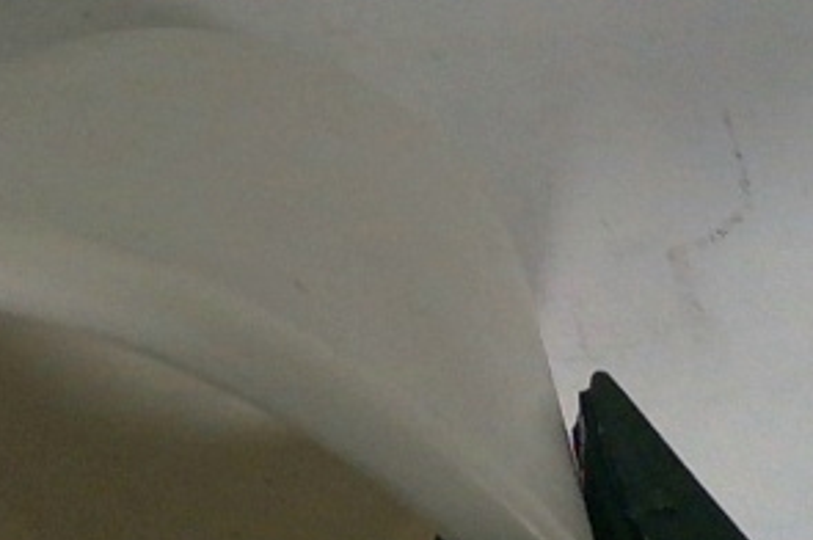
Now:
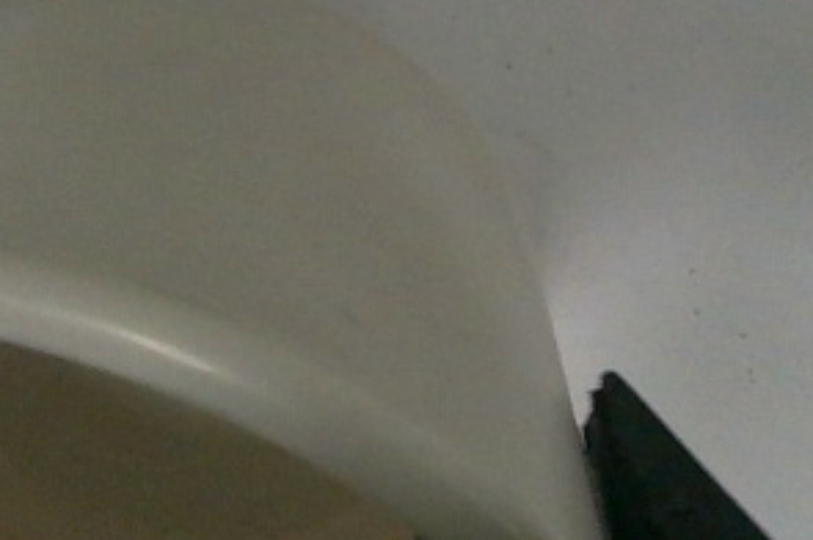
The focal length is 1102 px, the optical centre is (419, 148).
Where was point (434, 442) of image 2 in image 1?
on the gripper
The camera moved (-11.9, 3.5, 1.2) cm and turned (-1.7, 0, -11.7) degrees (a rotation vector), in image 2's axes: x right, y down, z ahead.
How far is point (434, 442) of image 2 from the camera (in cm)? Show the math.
In image 1: it moves with the camera, so can't triangulate
Depth by eye ≈ 6.3 cm
